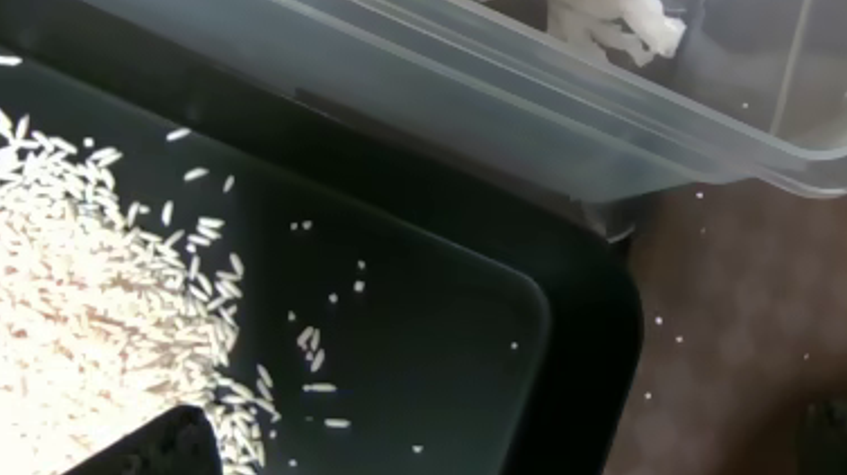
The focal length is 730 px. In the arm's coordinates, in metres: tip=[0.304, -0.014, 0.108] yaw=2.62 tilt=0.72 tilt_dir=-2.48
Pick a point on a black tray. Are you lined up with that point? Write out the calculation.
Black tray: at (431, 338)
Spot straight below the gripper: (370, 384)
Gap right in the image: about 0.016 m
Gap up in the image: about 0.013 m
Image right, in the arm's axes = (cos(yaw), sin(yaw)) = (cos(2.62), sin(2.62)) = (-0.867, 0.498)
Image up, in the arm's axes = (-sin(yaw), cos(yaw)) = (-0.498, -0.867)
Move = gap right * image right + gap up * image up = 0.016 * (-0.867, 0.498) + 0.013 * (-0.498, -0.867) = (-0.020, -0.003) m
Goal = tip + move = (0.304, -0.014) + (-0.020, -0.003) = (0.284, -0.017) m
Distance to move = sqrt((-0.020)^2 + (-0.003)^2) = 0.02022 m
Lined up (within 0.02 m)? 0.02022 >= 0.02, so no
